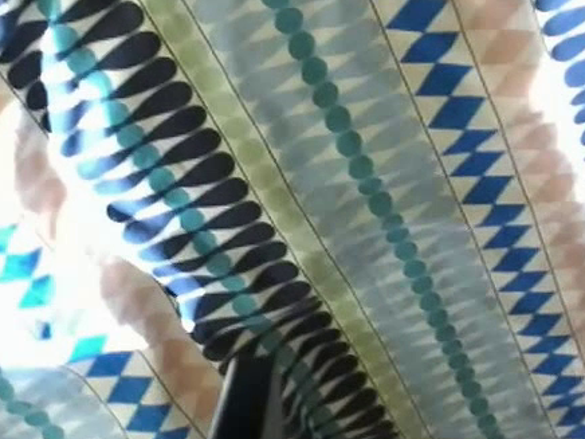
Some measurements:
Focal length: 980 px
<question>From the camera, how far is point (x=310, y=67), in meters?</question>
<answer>0.589 meters.</answer>
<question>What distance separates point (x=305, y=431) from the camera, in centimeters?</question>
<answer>76.3 centimeters.</answer>
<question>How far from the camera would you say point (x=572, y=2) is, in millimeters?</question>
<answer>592 millimeters.</answer>
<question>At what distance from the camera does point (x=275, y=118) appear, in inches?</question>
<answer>23.9 inches.</answer>
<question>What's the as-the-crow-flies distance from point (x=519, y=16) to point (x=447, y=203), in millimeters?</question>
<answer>137 millimeters.</answer>
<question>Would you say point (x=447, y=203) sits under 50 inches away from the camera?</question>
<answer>Yes.</answer>
